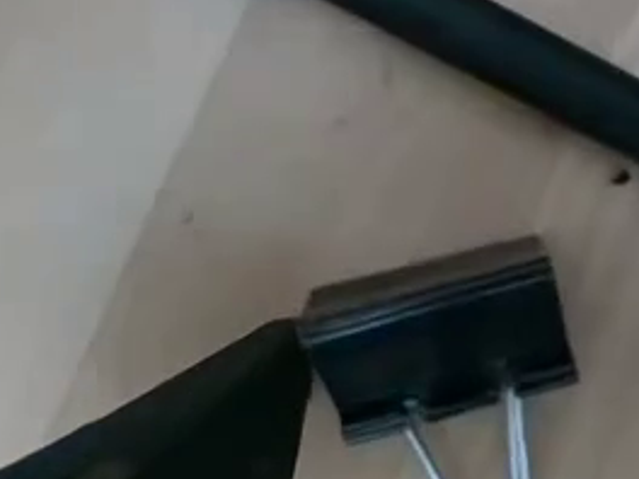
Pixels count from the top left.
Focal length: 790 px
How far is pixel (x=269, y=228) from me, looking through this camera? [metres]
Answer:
0.109 metres or so.
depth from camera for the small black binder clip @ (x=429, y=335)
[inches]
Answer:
Roughly 3.7 inches.
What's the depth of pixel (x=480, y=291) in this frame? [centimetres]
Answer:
It's roughly 9.2 centimetres from the lens.
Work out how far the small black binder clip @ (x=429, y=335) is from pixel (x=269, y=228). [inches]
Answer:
It's about 1.1 inches.
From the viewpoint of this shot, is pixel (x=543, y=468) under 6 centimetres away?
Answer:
no
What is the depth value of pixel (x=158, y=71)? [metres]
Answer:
About 0.110 metres from the camera.
